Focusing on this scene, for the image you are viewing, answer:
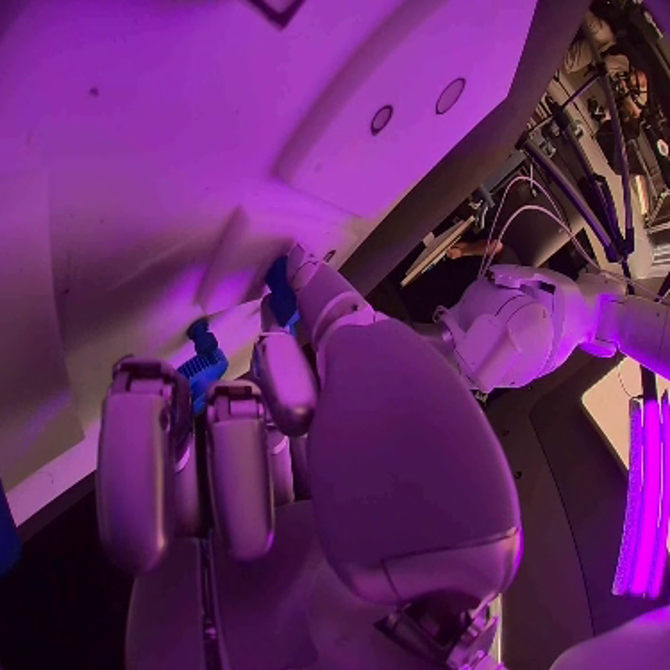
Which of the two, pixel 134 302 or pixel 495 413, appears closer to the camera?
pixel 134 302

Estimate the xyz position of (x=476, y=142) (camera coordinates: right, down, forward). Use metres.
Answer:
(0.156, -0.175, 0.211)

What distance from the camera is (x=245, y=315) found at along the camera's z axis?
0.172m

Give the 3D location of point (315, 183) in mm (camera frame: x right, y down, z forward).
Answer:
(-8, -53, 97)

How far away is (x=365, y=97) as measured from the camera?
7.2 cm

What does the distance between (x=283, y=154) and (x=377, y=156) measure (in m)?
0.054

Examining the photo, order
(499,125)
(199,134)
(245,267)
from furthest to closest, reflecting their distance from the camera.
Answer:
(499,125) → (245,267) → (199,134)

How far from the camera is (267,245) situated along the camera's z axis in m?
0.110

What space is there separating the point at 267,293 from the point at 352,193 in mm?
71

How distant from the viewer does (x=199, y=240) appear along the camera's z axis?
3.26 inches

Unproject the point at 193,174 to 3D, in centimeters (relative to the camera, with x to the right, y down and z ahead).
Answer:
(-4.3, -4.0, 6.0)

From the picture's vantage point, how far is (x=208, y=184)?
0.068 meters

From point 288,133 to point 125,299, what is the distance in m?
0.078

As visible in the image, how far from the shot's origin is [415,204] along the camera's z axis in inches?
10.28

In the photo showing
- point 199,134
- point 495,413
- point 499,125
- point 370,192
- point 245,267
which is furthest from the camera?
point 495,413

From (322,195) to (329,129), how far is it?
3.3 cm

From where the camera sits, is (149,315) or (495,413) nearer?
(149,315)

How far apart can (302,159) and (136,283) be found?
0.236 ft

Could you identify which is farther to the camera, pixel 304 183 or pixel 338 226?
pixel 338 226

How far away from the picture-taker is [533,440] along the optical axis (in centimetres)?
176.2

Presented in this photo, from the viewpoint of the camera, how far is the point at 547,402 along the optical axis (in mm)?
1875

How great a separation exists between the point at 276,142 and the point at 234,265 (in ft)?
0.154

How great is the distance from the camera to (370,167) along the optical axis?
0.378 ft
